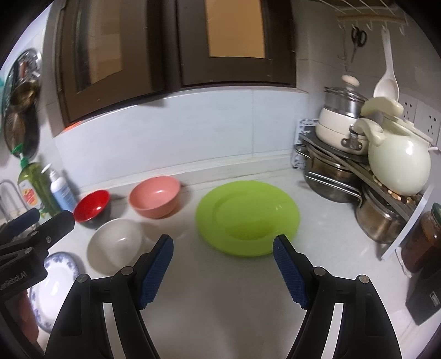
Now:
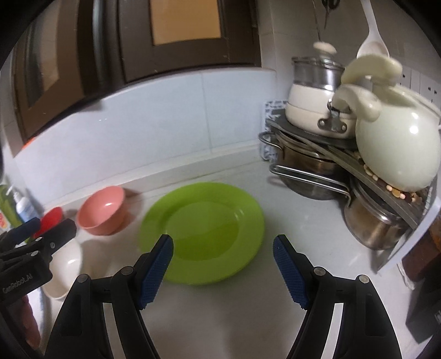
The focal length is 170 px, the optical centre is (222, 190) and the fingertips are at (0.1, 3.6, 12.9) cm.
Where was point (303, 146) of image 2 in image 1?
[328, 157]
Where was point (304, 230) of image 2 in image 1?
[322, 226]
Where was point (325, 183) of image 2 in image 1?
[343, 188]
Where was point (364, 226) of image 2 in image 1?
[372, 223]
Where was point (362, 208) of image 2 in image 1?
[370, 208]
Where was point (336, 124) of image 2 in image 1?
[354, 143]
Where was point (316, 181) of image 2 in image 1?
[336, 185]
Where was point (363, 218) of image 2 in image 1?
[371, 215]
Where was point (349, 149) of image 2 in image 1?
[362, 163]
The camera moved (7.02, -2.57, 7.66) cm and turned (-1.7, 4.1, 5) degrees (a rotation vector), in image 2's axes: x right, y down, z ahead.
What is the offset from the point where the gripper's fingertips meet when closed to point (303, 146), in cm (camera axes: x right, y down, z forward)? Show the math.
In image 1: (328, 157)
Lens distortion: too large to triangulate
Depth ≈ 28.2 cm
Right of the camera ≈ 14.8 cm
Down from the camera ≈ -8.1 cm
From the fingertips = (right, down, depth) - fingertips = (14.8, -8.1, 28.2) - (0.1, 3.6, 12.9) = (14.7, -11.7, 15.3) cm
If I closed now, would that point be between the fingertips? no
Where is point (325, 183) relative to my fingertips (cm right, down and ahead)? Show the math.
In image 1: (343, 188)
Lens distortion: too large to triangulate
Depth ≈ 26.5 cm
Right of the camera ≈ 18.4 cm
Down from the camera ≈ -1.2 cm
From the fingertips = (right, down, depth) - fingertips = (18.4, -1.2, 26.5) - (0.1, 3.6, 12.9) = (18.3, -4.8, 13.6) cm
If I closed now, would that point be between the fingertips? no
